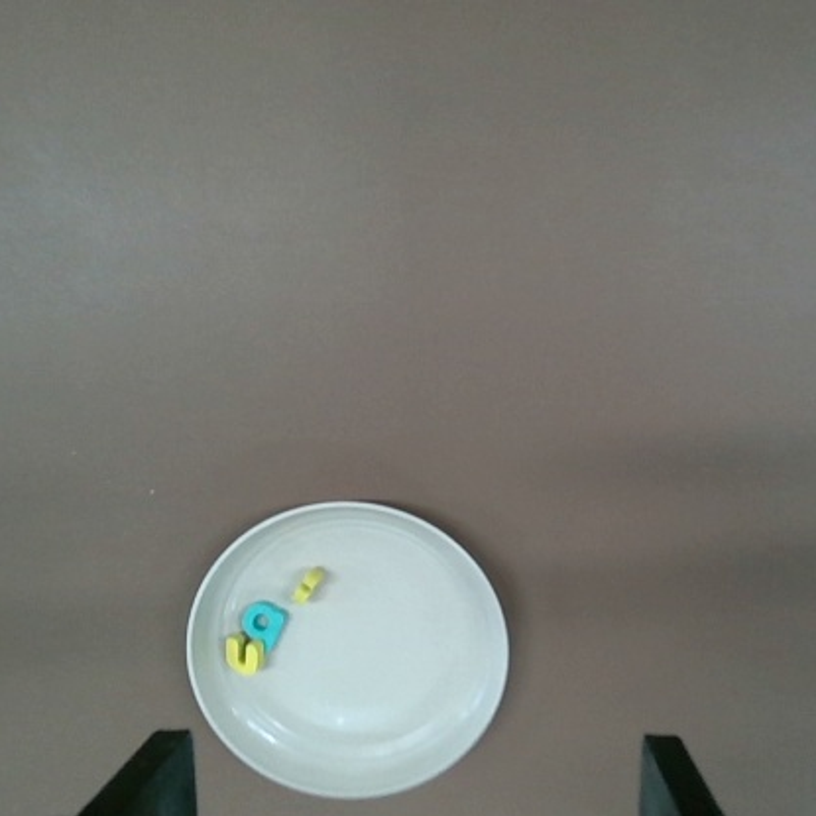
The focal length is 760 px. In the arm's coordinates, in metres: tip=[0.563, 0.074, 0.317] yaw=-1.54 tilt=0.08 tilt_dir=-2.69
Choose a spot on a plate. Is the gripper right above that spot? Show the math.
Plate: pixel (380, 687)
Where the gripper would land: (436, 477)
Error right in the image ≈ -0.039 m
Error up in the image ≈ -0.141 m
Image right, in the arm's axes = (cos(yaw), sin(yaw)) = (cos(-1.54), sin(-1.54)) = (0.031, -1.000)
Image up, in the arm's axes = (-sin(yaw), cos(yaw)) = (1.000, 0.031)
Move = error right × image right + error up × image up = -0.039 × (0.031, -1.000) + (-0.141) × (1.000, 0.031) = (-0.142, 0.035) m
Goal = tip + move = (0.563, 0.074) + (-0.142, 0.035) = (0.421, 0.109) m
Distance to move = √((-0.142)² + 0.035²) = 0.146 m
Lined up (within 0.02 m)? 0.146 ≥ 0.02, so no
